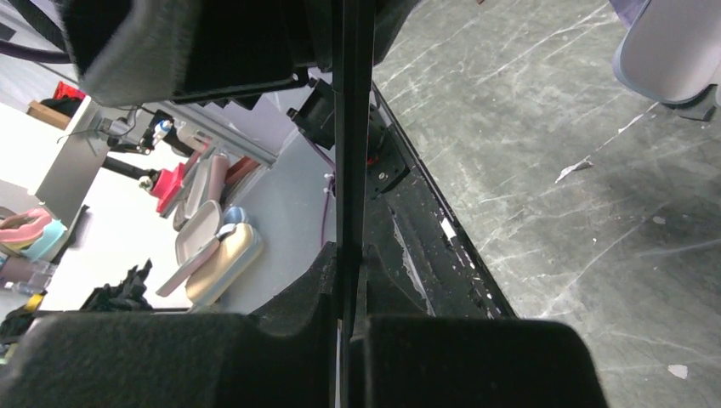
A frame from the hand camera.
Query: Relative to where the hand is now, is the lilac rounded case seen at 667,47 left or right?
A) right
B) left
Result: A)
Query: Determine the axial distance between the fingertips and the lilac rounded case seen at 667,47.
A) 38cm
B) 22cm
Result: B)
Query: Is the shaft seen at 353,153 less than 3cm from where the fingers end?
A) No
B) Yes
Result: A)
